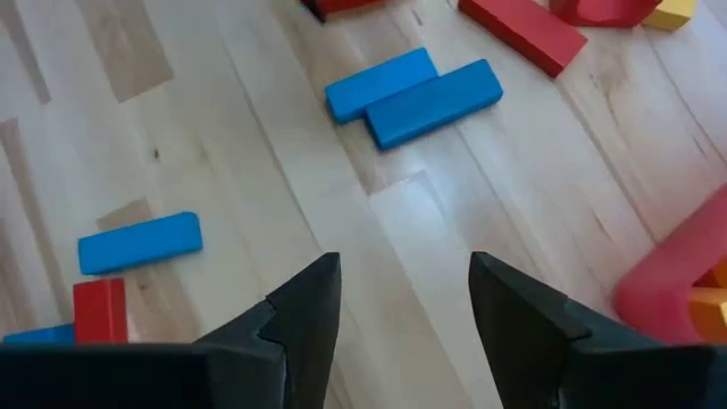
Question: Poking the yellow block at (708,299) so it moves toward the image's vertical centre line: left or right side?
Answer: Right.

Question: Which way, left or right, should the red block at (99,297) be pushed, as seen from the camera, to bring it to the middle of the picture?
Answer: Right.

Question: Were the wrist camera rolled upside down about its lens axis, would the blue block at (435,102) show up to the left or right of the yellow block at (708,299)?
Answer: Right.

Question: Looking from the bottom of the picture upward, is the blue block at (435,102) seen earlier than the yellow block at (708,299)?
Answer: No.

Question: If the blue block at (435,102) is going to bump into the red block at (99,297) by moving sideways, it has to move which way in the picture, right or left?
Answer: Left.

